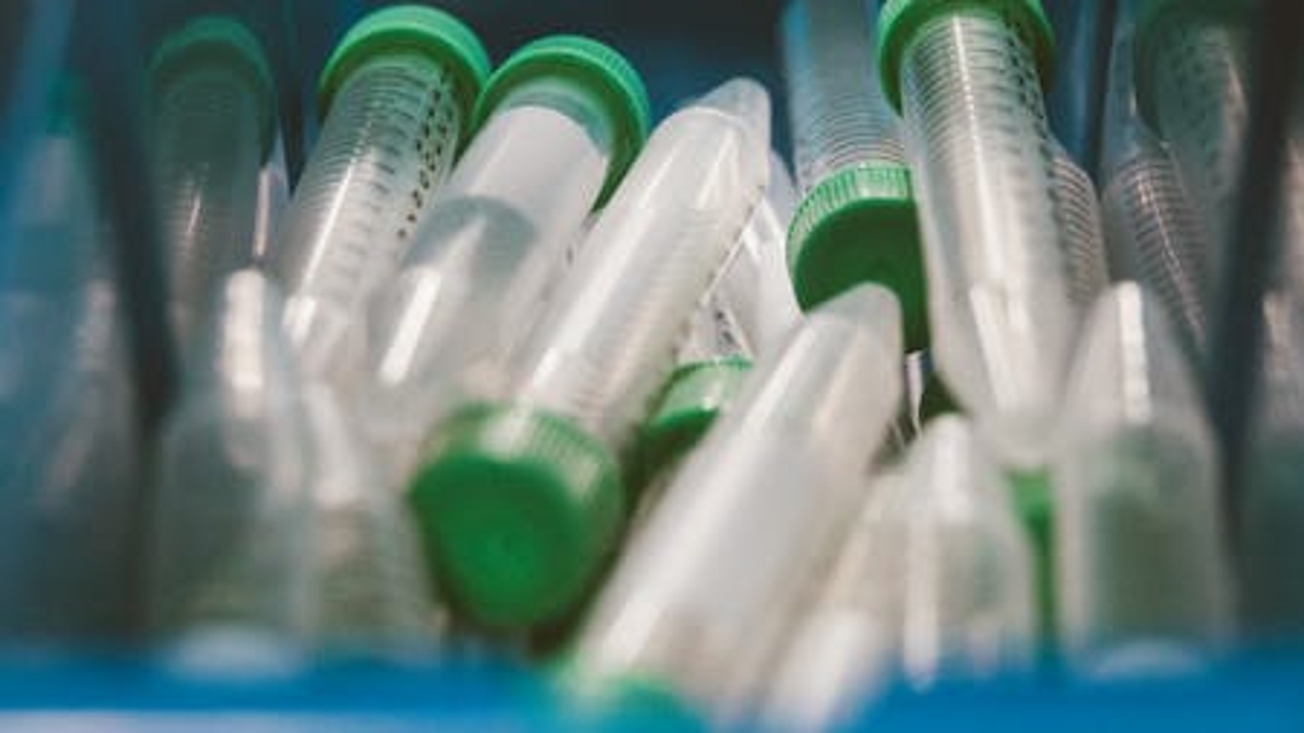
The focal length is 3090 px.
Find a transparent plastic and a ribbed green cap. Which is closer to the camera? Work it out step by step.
Transparent plastic: at (989, 227), depth ≈ 36.5 cm
Ribbed green cap: at (517, 511), depth ≈ 33.1 cm
Compare the depths: 33.1 < 36.5
Closer: ribbed green cap
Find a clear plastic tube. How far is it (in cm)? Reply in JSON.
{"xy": [586, 372], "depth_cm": 36.5}
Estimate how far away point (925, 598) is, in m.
0.32
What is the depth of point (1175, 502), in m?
0.32
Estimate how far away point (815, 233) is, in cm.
38.4
